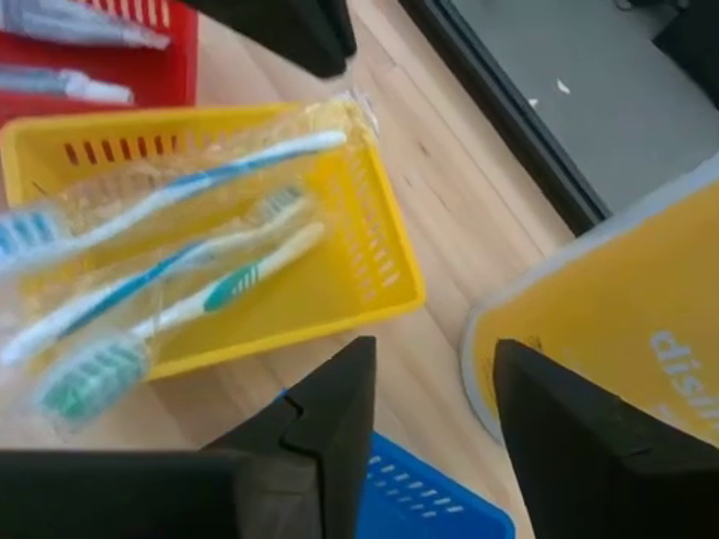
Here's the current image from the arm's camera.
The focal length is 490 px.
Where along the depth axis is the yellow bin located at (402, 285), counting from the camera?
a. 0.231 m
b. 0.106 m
a.
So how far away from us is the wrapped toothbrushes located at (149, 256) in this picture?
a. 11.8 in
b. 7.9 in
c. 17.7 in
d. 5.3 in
b.
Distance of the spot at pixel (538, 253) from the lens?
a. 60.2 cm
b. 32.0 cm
b.
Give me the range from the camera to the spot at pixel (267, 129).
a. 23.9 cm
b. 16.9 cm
a.
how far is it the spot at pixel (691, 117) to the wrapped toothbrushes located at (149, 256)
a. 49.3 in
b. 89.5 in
b.
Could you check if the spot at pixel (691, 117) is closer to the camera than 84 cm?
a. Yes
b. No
b.
